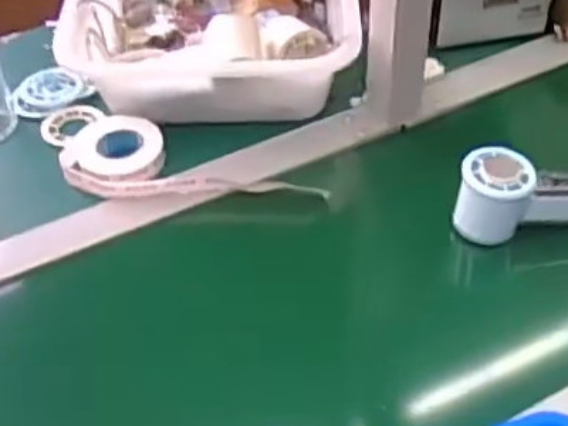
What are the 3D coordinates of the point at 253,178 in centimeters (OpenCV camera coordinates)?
(-2.5, -2.8, 70.5)

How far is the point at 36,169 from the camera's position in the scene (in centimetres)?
78.4

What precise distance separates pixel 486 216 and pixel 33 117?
1.423 feet

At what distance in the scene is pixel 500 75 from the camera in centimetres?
76.9

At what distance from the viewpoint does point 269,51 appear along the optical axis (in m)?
0.719

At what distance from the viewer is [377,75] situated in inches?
28.28

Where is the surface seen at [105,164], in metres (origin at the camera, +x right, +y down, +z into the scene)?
(-0.152, -0.039, 0.706)

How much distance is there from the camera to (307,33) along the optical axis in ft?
2.402

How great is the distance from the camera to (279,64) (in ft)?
2.319

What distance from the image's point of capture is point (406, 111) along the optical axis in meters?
0.730

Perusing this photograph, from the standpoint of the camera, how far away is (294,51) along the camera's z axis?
2.391ft

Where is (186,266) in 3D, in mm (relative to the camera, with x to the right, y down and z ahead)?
(-99, 58, 826)

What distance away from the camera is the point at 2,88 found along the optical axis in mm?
764
